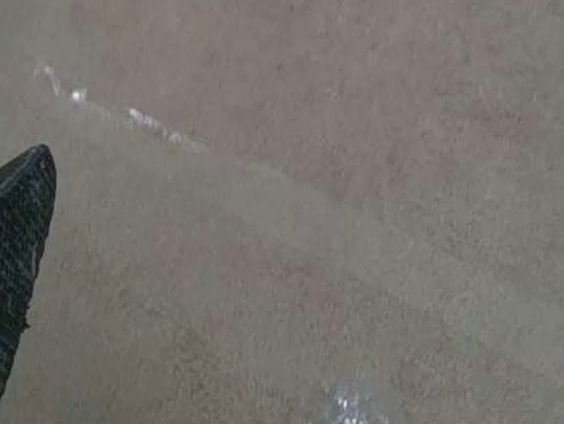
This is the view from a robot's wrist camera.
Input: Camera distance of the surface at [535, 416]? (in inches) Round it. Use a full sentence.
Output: The surface at [535, 416] is at a depth of 14 inches.
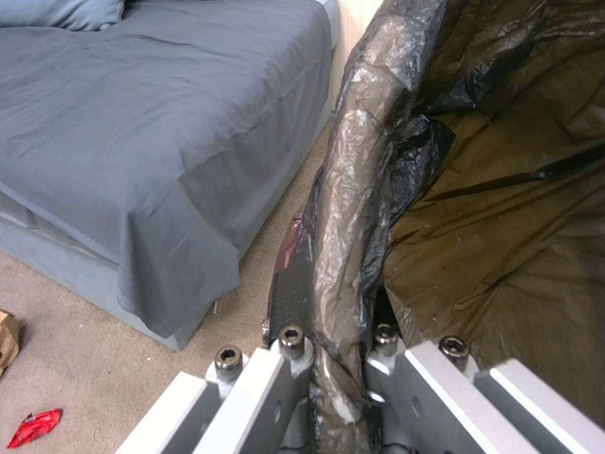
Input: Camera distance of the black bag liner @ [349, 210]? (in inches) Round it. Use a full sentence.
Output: The black bag liner @ [349, 210] is at a depth of 4 inches.
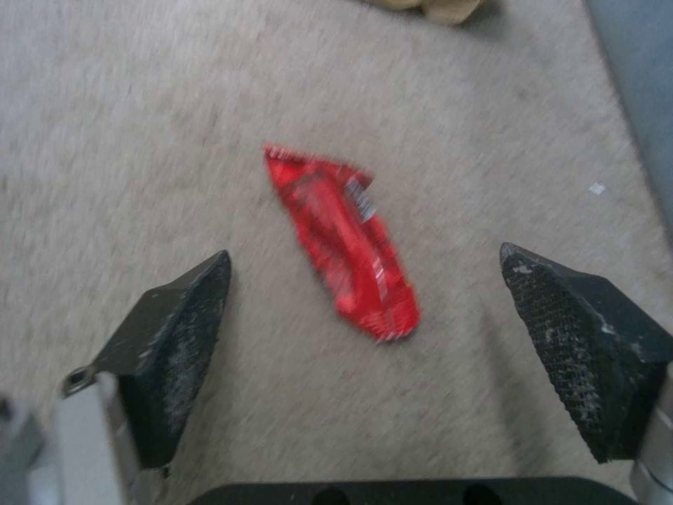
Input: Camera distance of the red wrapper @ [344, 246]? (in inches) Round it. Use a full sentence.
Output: The red wrapper @ [344, 246] is at a depth of 5 inches.
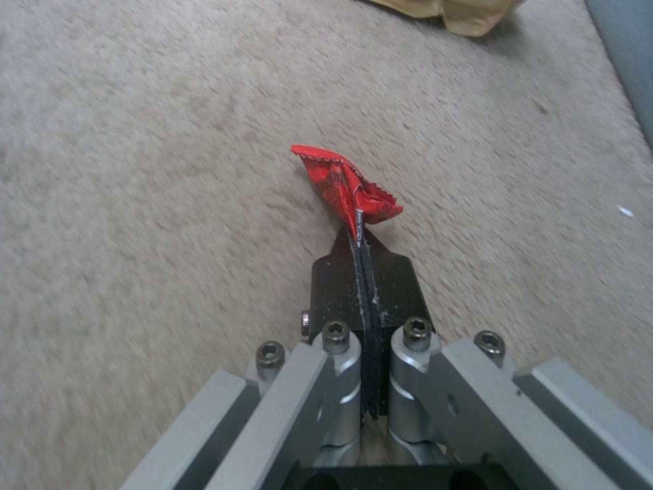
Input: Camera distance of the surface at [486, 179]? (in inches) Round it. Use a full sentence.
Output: The surface at [486, 179] is at a depth of 6 inches.
